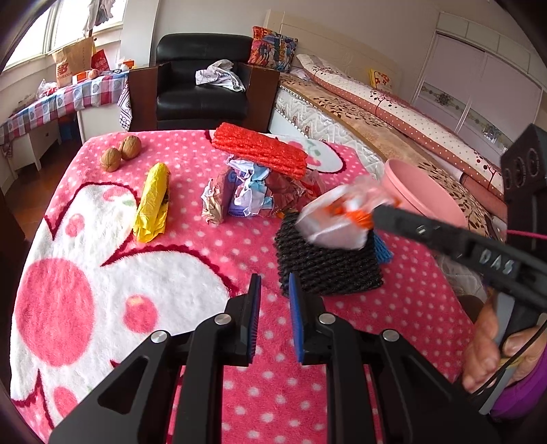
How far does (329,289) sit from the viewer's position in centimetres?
16.0

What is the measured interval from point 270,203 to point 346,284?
9.7cm

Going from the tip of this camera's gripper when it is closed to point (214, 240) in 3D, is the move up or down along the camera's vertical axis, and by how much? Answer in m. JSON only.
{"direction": "up", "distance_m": 0.021}

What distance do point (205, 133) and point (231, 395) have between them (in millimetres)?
340

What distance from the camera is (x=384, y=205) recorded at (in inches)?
5.29

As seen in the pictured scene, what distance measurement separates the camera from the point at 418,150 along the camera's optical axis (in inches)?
24.21

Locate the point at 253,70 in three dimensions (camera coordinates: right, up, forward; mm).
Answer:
(-119, 887, 968)

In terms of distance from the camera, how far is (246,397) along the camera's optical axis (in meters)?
0.10

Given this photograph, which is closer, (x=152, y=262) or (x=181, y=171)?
(x=152, y=262)

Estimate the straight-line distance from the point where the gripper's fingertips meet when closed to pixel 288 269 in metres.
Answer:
0.04

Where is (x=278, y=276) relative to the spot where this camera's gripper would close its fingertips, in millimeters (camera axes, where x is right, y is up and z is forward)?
(3, -9, 49)

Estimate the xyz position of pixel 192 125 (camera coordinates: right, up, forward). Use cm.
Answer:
(-48.9, 59.2, 108.6)

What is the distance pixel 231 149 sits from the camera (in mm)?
165

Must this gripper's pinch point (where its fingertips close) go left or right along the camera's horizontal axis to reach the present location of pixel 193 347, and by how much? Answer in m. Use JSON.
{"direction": "left", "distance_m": 0.029}

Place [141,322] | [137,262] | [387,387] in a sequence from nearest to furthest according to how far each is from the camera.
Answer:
[387,387], [141,322], [137,262]

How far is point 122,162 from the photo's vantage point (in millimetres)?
235

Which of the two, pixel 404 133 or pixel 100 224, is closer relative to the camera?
pixel 100 224

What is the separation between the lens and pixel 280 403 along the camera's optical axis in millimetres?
103

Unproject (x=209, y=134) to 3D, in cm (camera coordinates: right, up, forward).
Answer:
(-10.6, 14.6, 30.7)

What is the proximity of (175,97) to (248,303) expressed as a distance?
4.143 ft

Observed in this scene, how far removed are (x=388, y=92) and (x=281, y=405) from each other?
8.434ft

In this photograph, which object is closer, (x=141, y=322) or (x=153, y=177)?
(x=141, y=322)

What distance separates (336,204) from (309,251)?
4.7cm

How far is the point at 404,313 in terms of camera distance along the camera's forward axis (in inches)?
6.77

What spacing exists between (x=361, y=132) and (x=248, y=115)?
0.80m

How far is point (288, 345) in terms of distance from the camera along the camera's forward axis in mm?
137

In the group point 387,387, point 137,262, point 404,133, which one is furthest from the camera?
point 404,133
